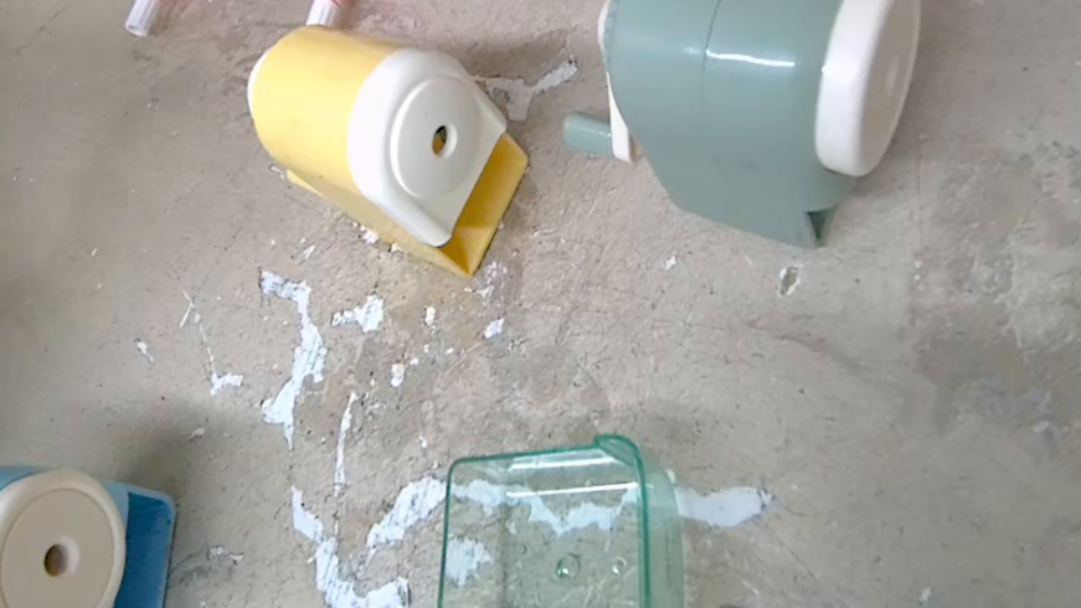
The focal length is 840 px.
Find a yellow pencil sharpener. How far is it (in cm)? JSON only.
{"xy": [381, 127], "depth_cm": 23.6}
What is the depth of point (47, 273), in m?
0.41
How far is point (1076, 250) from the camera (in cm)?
22.6
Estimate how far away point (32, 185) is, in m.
0.45
